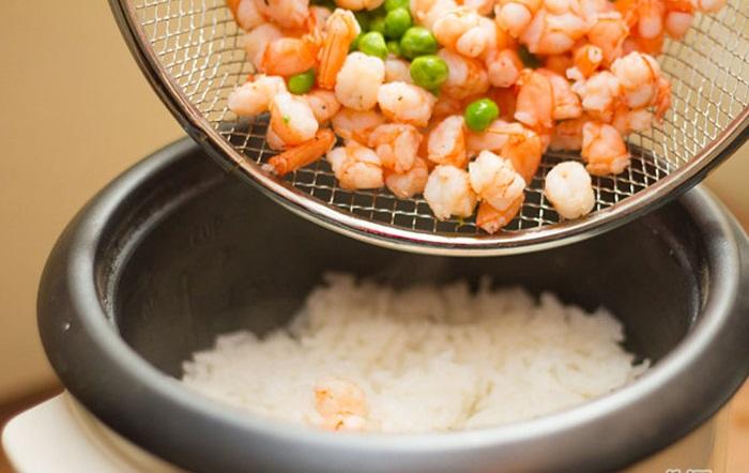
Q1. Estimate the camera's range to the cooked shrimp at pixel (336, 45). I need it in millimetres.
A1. It's 471 millimetres away.

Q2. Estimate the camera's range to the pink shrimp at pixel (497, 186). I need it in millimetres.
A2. It's 453 millimetres away.

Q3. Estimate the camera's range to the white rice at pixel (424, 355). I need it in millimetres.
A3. It's 534 millimetres away.

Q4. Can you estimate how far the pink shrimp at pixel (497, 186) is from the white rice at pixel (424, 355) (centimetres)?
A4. It comes to 10.2 centimetres.

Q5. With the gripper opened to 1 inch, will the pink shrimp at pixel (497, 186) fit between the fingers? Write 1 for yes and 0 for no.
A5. 1

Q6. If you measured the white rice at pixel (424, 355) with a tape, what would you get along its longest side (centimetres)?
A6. It measures roughly 16.2 centimetres.

